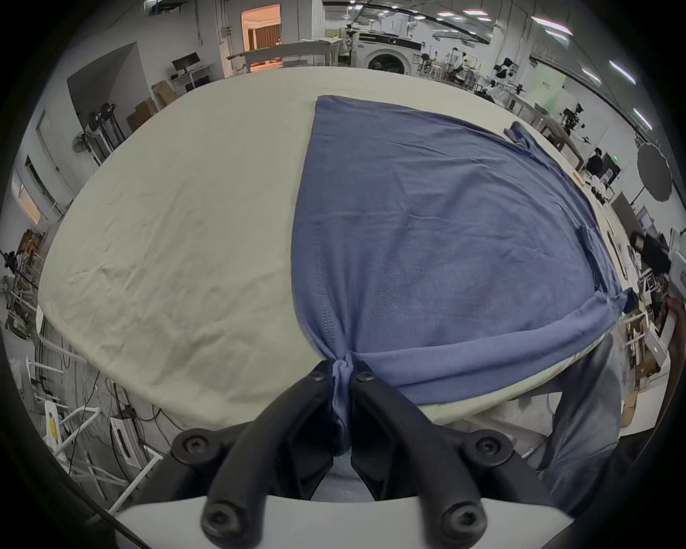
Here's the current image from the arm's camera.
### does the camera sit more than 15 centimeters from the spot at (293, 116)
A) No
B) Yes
B)

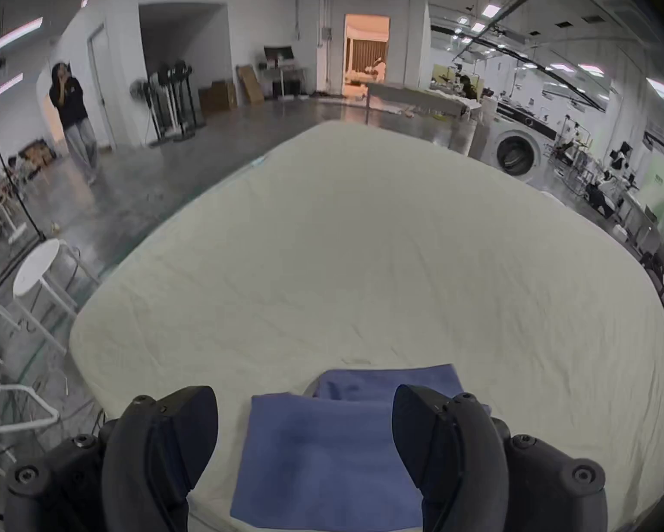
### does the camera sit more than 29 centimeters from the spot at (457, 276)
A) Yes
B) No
A)

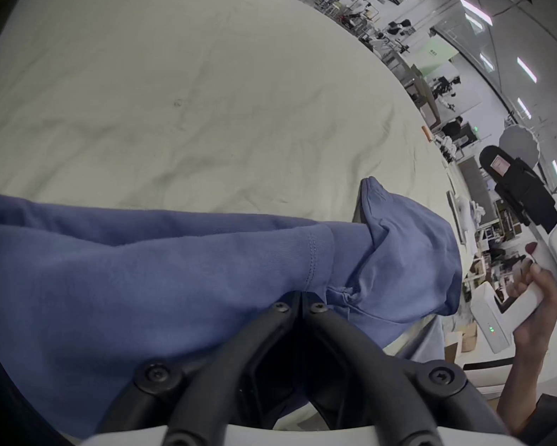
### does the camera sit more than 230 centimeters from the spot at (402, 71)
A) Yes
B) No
A)

